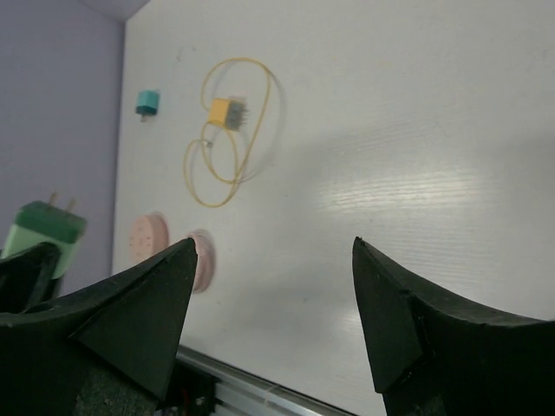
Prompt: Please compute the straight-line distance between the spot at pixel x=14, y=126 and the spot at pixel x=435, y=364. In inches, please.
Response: I'd say 33.0 in.

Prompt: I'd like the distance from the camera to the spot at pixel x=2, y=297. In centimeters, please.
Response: Estimated at 24.0 cm.

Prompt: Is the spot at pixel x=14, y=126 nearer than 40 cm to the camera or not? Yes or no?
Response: No.

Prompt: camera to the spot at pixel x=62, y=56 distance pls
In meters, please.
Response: That's 0.733 m.

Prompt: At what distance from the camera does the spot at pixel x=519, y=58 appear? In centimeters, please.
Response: Close to 28.0 cm.

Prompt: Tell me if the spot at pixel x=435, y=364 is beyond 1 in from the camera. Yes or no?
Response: Yes.

